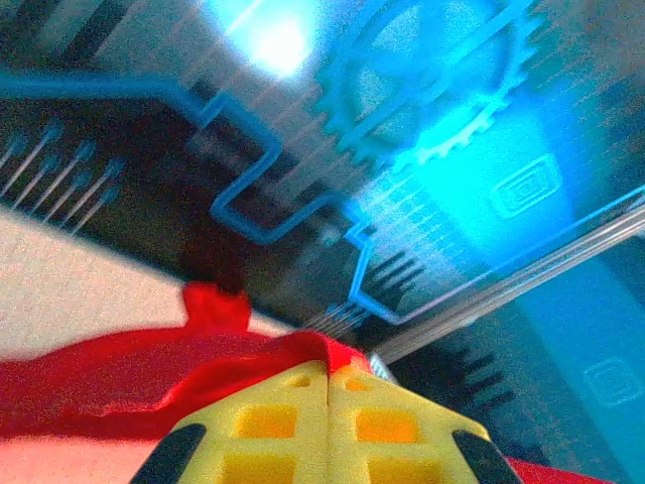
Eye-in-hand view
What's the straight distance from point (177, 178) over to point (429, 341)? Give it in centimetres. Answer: 74.0cm
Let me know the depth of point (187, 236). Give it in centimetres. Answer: 60.3cm
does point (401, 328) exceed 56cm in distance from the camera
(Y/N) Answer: Y
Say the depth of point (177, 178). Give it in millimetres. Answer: 523mm
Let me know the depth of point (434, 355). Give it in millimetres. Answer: 981mm
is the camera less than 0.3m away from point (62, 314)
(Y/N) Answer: N
